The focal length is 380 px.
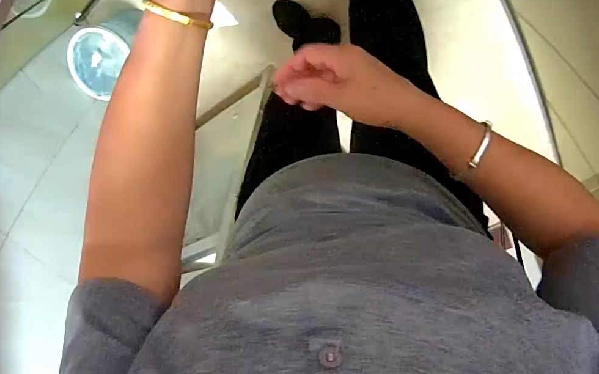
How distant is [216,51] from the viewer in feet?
4.484

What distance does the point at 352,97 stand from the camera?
12.32 inches

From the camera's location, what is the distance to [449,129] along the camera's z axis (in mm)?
298

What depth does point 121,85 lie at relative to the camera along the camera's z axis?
25.3 cm

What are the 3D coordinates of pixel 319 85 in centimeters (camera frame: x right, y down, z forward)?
(1.7, -9.1, 32.8)

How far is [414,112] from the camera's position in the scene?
0.302 meters

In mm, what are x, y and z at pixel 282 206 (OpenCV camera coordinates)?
(-16, 19, 369)

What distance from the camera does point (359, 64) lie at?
313mm

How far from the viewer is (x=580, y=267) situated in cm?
25.9

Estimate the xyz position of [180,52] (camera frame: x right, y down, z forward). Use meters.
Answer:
(-0.091, -0.096, 0.258)

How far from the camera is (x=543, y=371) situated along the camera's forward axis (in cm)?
13.8

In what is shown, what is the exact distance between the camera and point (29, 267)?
2.140 ft
